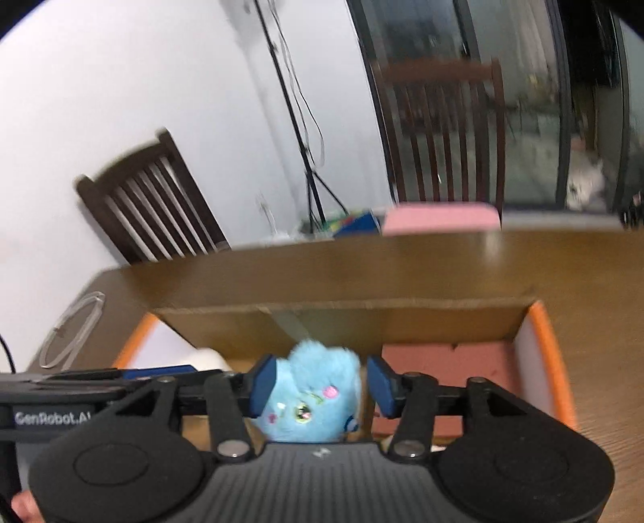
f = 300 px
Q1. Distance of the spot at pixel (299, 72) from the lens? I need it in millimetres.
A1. Around 1241 millimetres.

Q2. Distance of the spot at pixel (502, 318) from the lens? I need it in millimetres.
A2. Around 179 millimetres.

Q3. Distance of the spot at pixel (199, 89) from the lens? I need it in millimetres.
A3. Around 941 millimetres.

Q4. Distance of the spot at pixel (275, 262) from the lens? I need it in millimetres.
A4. Around 400 millimetres.

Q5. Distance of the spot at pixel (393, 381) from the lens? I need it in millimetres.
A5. Around 98 millimetres.

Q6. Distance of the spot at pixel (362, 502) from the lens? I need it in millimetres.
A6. Around 42 millimetres.

